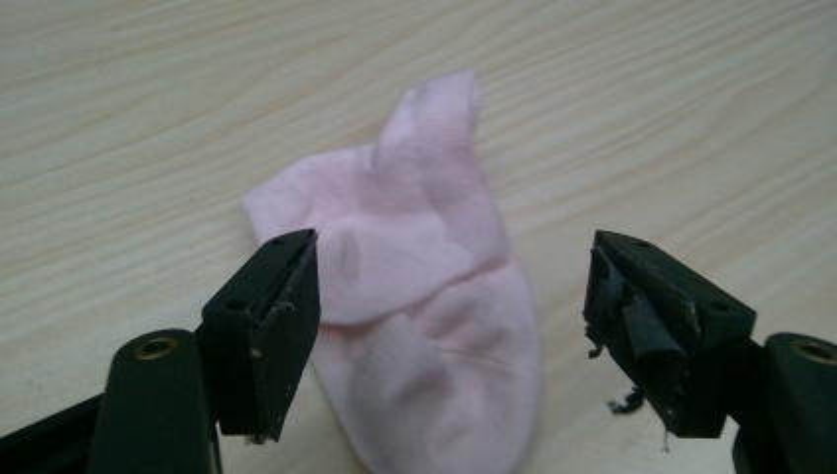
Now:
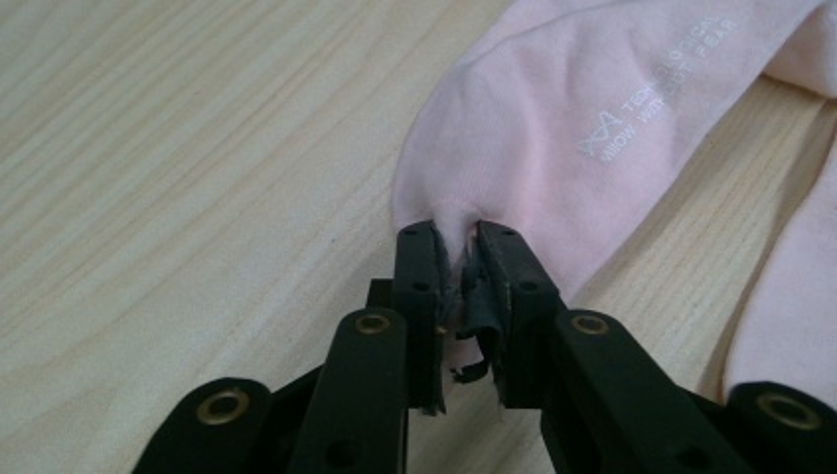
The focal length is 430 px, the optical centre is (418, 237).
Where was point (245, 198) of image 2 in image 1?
[616, 191]
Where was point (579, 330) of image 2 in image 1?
on the gripper
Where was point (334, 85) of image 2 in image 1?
[686, 137]
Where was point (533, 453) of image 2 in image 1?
out of view
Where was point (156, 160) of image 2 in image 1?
[549, 142]
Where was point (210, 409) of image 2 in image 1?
on the gripper
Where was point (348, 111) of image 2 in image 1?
[696, 158]
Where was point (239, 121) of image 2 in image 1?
[613, 137]
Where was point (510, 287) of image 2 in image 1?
on the gripper
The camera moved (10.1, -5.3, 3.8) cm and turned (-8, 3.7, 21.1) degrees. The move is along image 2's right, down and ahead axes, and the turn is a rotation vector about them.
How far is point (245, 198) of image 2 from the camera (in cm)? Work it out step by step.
Same point in image 1: (616, 191)
Lens distortion: small
Corrected for the turn = (616, 191) rotated by (8, -3.7, -21.1) degrees = (549, 68)
Parallax in x = 549 - 245 = 304 px
Pixels from centre = 549 - 418 = 131 px
Depth = (focal length * move right - pixels from centre * move ahead) / parallax = (430 * 10.1 - 131 * 3.8) / 304 = (4343 - 497.8) / 304 = 3845.2 / 304 = 12.6 cm
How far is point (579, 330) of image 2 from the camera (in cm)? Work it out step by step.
Same point in image 1: it moves with the camera, so can't triangulate
Depth by eye ≈ 6.8 cm
